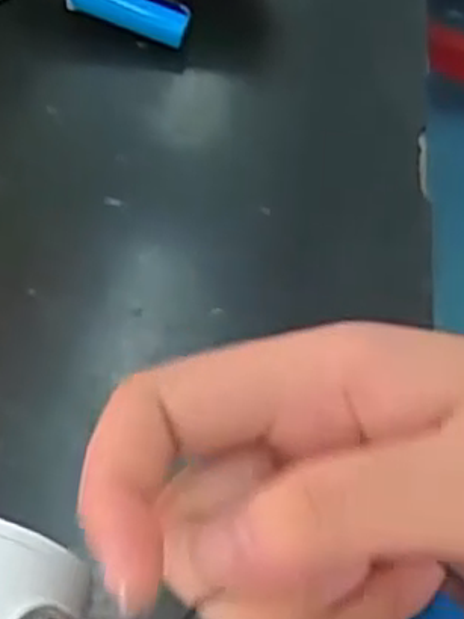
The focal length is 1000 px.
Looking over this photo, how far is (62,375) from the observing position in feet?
1.024

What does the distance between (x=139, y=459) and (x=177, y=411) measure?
0.040 ft

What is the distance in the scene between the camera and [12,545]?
226 millimetres

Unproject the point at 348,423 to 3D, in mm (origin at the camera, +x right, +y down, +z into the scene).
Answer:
(22, 21, 193)

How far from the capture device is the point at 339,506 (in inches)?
7.10

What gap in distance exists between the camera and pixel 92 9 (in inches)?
15.72

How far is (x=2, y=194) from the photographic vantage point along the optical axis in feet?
1.161

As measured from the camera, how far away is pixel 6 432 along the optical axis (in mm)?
300

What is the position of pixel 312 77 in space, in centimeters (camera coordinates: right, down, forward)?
(3.4, -9.8, 42.3)

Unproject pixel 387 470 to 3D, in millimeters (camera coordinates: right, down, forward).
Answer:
(28, 29, 184)

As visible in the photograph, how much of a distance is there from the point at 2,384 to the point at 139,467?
0.132 m

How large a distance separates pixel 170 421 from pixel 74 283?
14.8cm

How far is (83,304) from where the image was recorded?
12.87 inches

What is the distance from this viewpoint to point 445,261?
5.429ft

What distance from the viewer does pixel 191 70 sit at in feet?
1.360
